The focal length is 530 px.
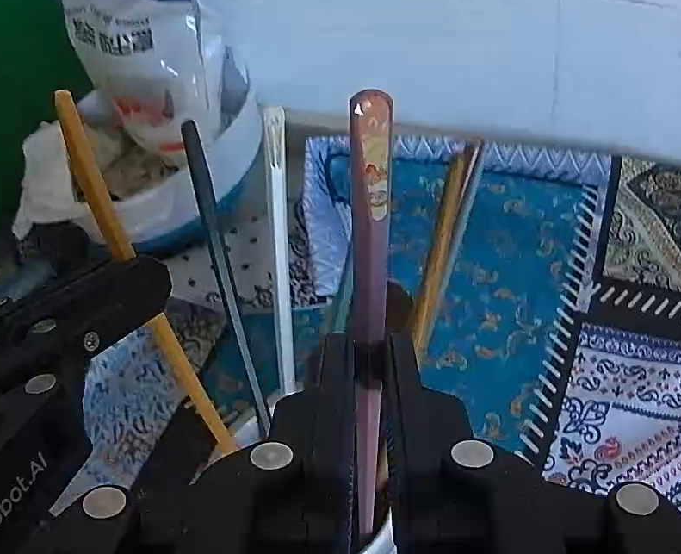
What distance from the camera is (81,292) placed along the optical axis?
0.132 meters

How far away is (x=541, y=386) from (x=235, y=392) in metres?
0.196

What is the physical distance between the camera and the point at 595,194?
13.50 inches

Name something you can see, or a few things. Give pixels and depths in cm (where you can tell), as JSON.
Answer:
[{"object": "maroon chopstick", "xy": [372, 169], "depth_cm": 10.4}, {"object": "yellow stick", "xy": [90, 177]}]

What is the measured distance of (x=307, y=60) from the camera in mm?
388

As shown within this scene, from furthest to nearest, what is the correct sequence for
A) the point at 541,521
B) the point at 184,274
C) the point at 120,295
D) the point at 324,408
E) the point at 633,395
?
the point at 184,274, the point at 633,395, the point at 120,295, the point at 324,408, the point at 541,521

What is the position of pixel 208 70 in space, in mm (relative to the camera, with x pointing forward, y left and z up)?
(317, 86, 131)

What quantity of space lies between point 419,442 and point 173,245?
12.88 inches

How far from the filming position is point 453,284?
359 mm

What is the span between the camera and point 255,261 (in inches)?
15.51

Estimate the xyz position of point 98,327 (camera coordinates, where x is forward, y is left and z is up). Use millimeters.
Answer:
(124, 61, -14)

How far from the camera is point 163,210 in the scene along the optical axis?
0.333 m

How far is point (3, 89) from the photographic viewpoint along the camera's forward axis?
0.364 m

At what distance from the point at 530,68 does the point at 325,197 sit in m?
0.176

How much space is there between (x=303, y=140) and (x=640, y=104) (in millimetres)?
274

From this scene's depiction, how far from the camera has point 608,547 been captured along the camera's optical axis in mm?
62

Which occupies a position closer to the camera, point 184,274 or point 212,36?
point 212,36

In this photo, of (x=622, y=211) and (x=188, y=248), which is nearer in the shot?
(x=622, y=211)
